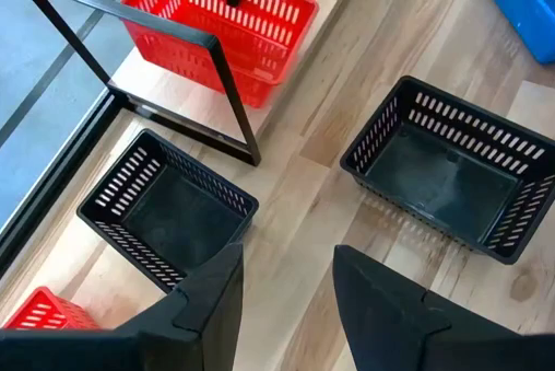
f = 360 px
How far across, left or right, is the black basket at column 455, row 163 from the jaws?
That's 18.3 cm to the right.
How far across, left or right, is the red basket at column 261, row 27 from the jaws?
That's 1.2 cm to the left.
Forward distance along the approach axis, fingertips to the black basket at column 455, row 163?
25.0 cm.
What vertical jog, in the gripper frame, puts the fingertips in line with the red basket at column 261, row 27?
You'd move 9.9 cm up.
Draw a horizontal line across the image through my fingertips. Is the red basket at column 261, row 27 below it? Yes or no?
No.
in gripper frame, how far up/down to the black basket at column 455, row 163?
Go 3.1 cm down.
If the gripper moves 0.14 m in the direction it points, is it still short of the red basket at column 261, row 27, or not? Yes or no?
Yes
